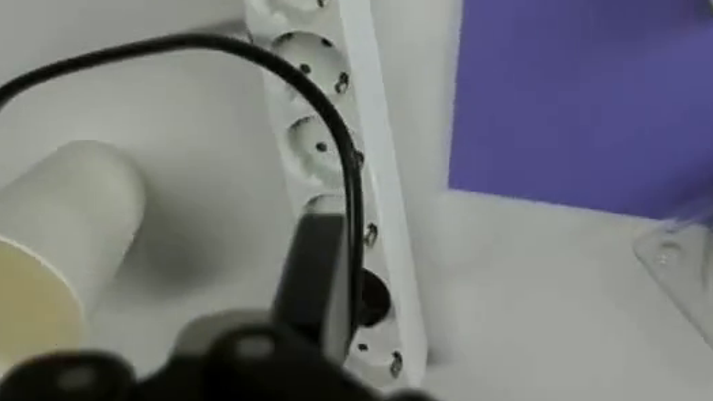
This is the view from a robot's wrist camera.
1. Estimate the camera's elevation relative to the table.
It's 43.6 centimetres up.
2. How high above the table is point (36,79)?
It's 0.0 centimetres up.
